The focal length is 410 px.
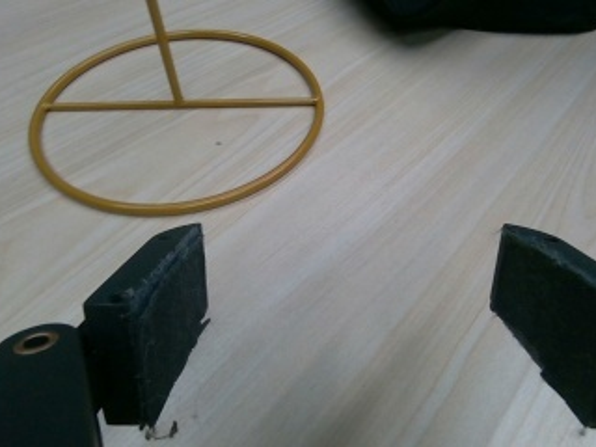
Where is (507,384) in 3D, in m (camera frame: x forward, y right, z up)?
(0.142, 0.076, -0.058)

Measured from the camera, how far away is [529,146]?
0.22 m

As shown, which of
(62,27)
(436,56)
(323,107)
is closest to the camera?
(323,107)

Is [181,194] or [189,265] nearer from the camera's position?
[189,265]

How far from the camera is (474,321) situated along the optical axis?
0.516 ft

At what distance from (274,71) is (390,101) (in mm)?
76

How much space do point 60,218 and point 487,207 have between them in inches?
7.94

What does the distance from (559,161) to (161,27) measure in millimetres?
218

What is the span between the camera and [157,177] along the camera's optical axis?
207mm

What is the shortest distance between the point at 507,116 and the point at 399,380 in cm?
17.4

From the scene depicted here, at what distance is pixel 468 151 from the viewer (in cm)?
21.6

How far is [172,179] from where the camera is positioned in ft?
0.68

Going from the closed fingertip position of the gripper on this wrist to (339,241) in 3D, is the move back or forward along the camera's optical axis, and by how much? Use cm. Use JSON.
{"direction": "forward", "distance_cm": 6.8}

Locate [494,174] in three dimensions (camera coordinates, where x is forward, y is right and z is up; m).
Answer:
(0.206, 0.102, 0.026)

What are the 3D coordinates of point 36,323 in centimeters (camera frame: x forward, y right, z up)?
(16.0, -10.1, -3.9)

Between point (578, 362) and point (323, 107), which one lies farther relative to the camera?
point (323, 107)

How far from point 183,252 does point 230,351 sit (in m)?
0.08

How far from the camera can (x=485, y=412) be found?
13.7cm

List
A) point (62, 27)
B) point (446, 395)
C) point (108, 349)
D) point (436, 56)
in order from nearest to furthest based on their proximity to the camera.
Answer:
point (108, 349)
point (446, 395)
point (436, 56)
point (62, 27)

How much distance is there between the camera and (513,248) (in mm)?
89

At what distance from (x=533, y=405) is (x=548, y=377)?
74mm

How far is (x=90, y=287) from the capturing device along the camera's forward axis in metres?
0.17

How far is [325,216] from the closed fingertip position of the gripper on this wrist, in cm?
7.8

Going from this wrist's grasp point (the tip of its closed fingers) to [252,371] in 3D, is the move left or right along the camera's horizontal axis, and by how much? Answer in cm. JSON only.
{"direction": "left", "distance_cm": 3.1}

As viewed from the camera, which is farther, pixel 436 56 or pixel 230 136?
pixel 436 56

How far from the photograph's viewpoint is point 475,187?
0.656 feet

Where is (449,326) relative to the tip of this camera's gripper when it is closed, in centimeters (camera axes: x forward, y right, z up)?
(4.3, 4.5, -3.3)
